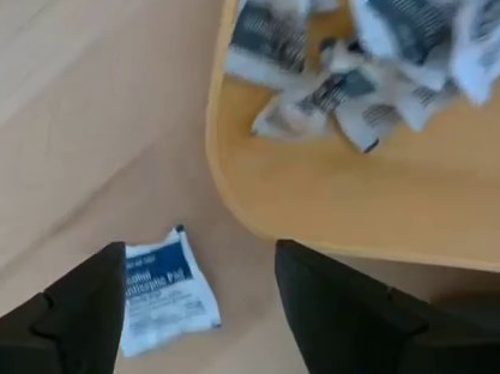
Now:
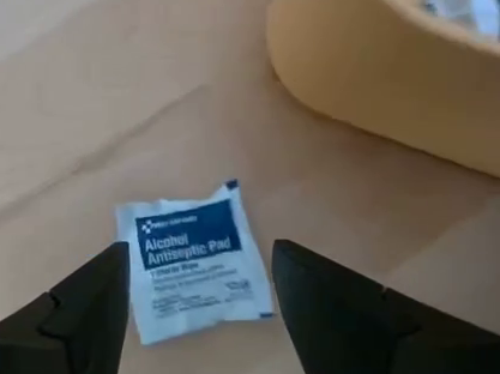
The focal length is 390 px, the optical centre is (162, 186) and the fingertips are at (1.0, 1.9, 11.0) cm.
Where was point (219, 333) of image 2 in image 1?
[180, 343]
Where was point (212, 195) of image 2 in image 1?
[166, 239]
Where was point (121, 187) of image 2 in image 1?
[93, 239]
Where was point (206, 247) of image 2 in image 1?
[166, 278]
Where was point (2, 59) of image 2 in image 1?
out of view
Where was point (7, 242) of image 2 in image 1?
[9, 295]
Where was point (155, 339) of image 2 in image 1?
[133, 352]
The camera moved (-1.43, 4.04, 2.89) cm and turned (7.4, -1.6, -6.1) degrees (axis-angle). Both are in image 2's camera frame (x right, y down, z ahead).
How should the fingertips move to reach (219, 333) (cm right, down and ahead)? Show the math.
Same point in image 1: (180, 343)
Lens distortion: small
With the camera's turn undone = (180, 343) rotated by (-7.4, 1.6, 6.1) degrees = (172, 407)
Shift in y = 407 - 333 = 74 px
Pixels from centre = 407 - 186 = 221 px
Depth = (focal length · move down - pixels from centre · move ahead) / shift = (390 · 4.04 - 221 · 2.89) / 74 = (1575.6 - 638.69) / 74 = 936.91 / 74 = 12.7 cm
Right of the camera = (x - centre x) · depth / focal length = (219 - 162) · 12.7 / 390 = 1.9 cm
Down from the camera = (y - centre y) · depth / focal length = (333 - 186) · 12.7 / 390 = 4.8 cm
From the fingertips = (right, down, depth) - fingertips = (1.9, 4.8, 12.7) - (1.0, 1.9, 11.0) = (0.9, 2.9, 1.7) cm
Between the fingers? no
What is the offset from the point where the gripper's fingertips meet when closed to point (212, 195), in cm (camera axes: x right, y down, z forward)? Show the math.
Same point in image 1: (166, 239)
Lens distortion: small
With the camera's turn undone = (166, 239) rotated by (-7.4, 1.6, 6.1) degrees = (169, 292)
Shift in y = 292 - 195 = 97 px
Pixels from centre = 292 - 186 = 106 px
Depth = (focal length · move down - pixels from centre · move ahead) / shift = (390 · 4.04 - 106 · 2.89) / 97 = (1575.6 - 306.34) / 97 = 1269.26 / 97 = 13.1 cm
Right of the camera = (x - centre x) · depth / focal length = (212 - 162) · 13.1 / 390 = 1.7 cm
Down from the camera = (y - centre y) · depth / focal length = (195 - 186) · 13.1 / 390 = 0.3 cm
From the fingertips = (right, down, depth) - fingertips = (1.7, 0.3, 13.1) - (1.0, 1.9, 11.0) = (0.7, -1.6, 2.1) cm
Between the fingers? no
